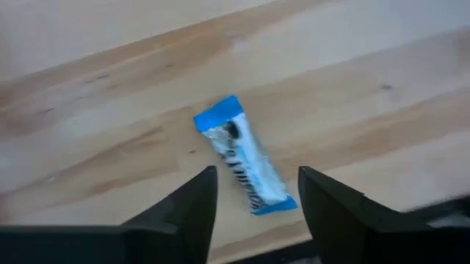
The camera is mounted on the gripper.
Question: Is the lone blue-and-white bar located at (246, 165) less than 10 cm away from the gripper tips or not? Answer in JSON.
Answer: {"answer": true}

